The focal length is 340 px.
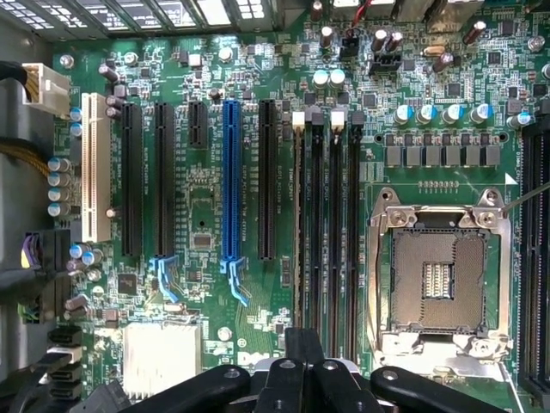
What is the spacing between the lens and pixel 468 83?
0.610ft

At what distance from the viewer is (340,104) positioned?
0.193 metres

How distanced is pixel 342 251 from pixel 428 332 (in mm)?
66

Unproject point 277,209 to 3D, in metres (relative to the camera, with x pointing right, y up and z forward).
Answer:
(0.002, 0.001, 0.198)

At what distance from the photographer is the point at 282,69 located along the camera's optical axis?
19.6cm

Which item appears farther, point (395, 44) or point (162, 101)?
point (162, 101)

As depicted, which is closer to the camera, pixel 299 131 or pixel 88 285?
pixel 299 131

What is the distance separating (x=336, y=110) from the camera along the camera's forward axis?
19.0 centimetres

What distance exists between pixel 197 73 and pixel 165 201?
3.10 inches

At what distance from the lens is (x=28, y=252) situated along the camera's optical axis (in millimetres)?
177

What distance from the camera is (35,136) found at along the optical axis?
0.204 meters

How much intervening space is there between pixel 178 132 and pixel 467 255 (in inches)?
7.12

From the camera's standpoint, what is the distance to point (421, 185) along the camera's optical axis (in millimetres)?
189

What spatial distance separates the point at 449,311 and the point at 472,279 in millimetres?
22

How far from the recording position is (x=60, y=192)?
20.2 centimetres

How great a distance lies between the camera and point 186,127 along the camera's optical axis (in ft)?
0.666

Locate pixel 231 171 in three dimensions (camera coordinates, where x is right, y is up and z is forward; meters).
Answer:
(-0.024, 0.022, 0.193)

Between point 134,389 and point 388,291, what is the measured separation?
16.0 cm

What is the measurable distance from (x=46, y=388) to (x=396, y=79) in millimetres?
277

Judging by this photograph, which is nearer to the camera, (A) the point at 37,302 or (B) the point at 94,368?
(A) the point at 37,302

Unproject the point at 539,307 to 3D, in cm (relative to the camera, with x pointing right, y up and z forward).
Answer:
(14.4, -5.3, 18.2)
